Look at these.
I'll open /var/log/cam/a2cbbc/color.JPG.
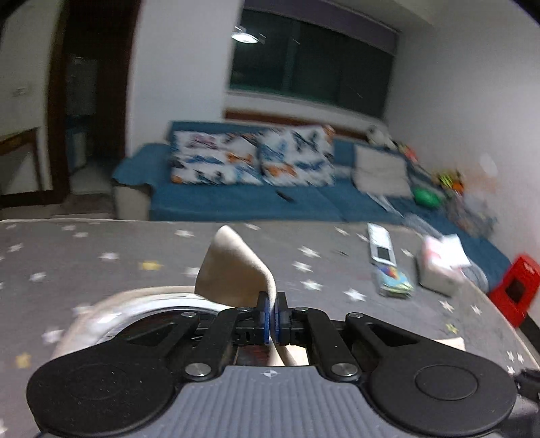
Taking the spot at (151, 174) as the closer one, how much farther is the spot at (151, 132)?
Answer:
0.53 metres.
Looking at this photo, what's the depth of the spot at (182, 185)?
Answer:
1.45 metres.
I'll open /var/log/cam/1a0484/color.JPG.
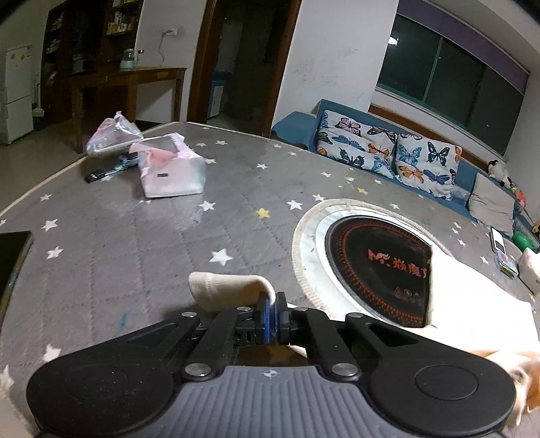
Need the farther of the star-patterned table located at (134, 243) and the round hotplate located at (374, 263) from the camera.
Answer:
The round hotplate.
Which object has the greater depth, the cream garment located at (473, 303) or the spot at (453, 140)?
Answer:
The spot at (453, 140).
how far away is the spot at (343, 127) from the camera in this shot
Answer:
1.73 metres.
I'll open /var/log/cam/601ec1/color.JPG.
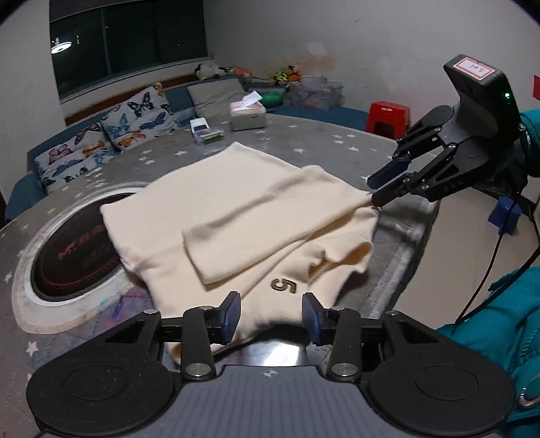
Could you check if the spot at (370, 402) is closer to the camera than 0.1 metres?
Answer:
Yes.
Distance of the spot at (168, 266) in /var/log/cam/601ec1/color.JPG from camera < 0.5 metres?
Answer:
Yes.
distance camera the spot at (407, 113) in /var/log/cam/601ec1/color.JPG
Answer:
1.62 metres.
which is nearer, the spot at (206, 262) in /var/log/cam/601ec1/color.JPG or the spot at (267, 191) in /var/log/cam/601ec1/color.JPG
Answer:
The spot at (206, 262) in /var/log/cam/601ec1/color.JPG.
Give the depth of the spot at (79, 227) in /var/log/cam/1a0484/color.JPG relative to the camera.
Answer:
0.24 metres.
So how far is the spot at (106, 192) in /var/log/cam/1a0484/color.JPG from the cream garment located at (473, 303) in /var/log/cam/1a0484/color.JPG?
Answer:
0.57 metres.
